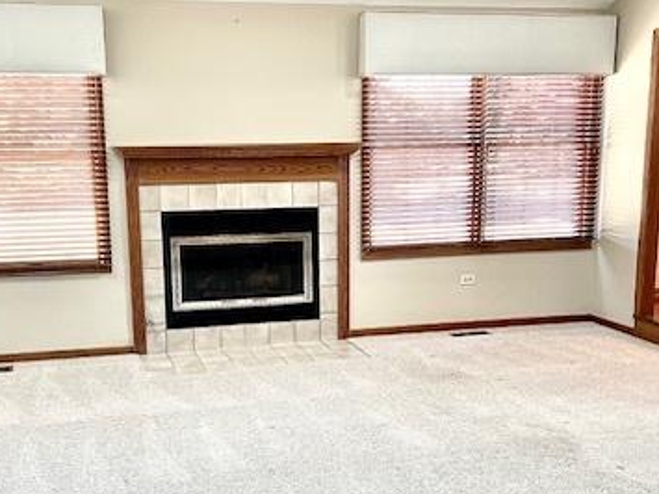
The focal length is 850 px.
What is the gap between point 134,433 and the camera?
4.32 m

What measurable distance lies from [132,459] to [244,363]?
69.3 inches

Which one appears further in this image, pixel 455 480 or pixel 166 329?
pixel 166 329

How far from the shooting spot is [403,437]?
425 centimetres

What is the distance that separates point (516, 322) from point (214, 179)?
2.66m

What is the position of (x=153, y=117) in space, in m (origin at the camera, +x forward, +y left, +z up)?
(5.77, 1.20, 0.87)

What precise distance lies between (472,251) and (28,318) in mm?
3283

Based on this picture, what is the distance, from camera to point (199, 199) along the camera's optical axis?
5862 mm

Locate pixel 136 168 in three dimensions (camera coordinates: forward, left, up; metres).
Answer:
(5.72, 1.30, 0.53)

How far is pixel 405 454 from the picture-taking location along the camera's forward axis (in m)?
4.03

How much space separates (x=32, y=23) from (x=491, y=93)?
10.7 ft

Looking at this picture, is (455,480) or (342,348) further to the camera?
(342,348)

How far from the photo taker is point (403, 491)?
3.61 m

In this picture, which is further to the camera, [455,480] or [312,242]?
[312,242]

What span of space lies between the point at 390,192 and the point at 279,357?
1501mm

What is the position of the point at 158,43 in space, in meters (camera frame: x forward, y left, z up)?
(5.72, 1.14, 1.36)

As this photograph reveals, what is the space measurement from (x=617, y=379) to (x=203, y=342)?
277cm

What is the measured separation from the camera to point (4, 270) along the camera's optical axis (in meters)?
5.57

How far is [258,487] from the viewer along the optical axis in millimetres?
3652

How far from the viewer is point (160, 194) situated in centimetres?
578

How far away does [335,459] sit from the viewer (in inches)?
156
